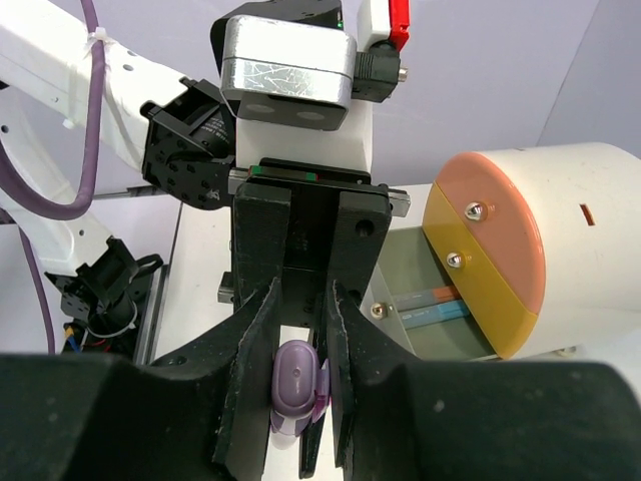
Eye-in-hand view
What's the as-the-crow-flies distance from point 347,69 to point 431,88 (mm)? -> Roughly 669 mm
1000 mm: is point 431,88 farther than that from the camera? Return a boolean. -> False
For the log: distance between point 346,346 and point 152,93 (mm)? -> Roughly 228 mm
which is deeper point 347,347 or point 315,252 -> Point 315,252
Say the depth of point 347,69. Answer in mm. -> Roughly 114 mm
